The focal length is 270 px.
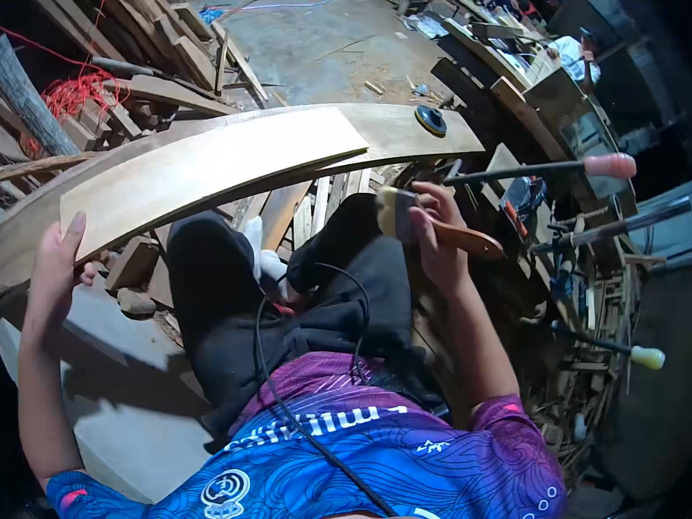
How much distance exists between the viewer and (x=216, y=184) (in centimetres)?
29.0

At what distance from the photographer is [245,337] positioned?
39.4 cm

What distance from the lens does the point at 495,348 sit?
33.0 cm

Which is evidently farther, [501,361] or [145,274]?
[145,274]

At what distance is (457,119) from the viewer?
2.064 ft

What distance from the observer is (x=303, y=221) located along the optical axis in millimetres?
1035

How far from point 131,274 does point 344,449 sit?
88.3cm

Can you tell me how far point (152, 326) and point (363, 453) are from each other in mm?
902

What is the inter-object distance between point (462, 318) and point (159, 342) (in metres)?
0.891

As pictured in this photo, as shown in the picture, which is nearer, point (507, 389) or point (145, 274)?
point (507, 389)

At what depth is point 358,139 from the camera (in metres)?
0.410

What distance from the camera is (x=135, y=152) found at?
0.908ft

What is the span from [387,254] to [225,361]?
0.367 metres

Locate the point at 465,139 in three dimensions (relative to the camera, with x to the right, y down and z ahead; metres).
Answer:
(0.316, -0.314, 0.599)

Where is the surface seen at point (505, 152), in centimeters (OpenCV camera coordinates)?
(39.8, -26.4, 53.8)

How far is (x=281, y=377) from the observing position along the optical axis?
0.386 m

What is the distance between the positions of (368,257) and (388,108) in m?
0.322

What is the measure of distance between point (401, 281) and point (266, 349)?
0.998ft

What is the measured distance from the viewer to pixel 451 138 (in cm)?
57.8

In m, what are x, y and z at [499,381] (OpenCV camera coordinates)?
(0.236, 0.181, 0.325)
